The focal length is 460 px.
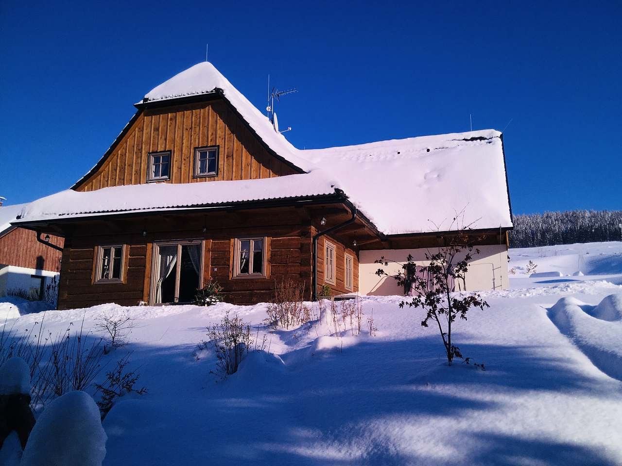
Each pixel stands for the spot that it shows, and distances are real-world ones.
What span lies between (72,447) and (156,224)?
489 inches

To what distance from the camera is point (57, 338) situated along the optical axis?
8.25 meters

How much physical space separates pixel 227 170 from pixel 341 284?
4.87m

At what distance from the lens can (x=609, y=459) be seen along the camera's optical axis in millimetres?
2889

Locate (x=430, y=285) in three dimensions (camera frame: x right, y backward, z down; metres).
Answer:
(3.90, -15.15, 1.71)

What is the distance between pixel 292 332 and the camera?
7.30m

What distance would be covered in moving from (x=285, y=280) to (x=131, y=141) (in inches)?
279

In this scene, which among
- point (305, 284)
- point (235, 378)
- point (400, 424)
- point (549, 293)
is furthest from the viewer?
point (305, 284)

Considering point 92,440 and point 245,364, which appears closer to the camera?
point 92,440

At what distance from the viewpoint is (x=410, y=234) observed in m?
14.9

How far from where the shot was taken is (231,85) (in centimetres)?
1598

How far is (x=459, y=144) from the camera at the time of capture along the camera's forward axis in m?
18.8

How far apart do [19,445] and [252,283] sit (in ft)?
34.1

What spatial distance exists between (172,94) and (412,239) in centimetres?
906

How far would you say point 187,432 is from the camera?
152 inches

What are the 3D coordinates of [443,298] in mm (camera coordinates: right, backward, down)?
(3056, -10656, 1503)

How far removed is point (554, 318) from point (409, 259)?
245 centimetres

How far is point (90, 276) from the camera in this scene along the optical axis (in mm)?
13664

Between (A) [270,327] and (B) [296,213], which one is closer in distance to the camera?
(A) [270,327]

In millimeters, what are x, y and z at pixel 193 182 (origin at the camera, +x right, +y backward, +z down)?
(-3494, -13797, -1497)

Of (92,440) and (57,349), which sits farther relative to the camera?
(57,349)

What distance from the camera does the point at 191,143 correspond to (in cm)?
1423

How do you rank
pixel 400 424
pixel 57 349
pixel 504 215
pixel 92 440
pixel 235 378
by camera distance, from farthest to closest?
pixel 504 215, pixel 57 349, pixel 235 378, pixel 400 424, pixel 92 440
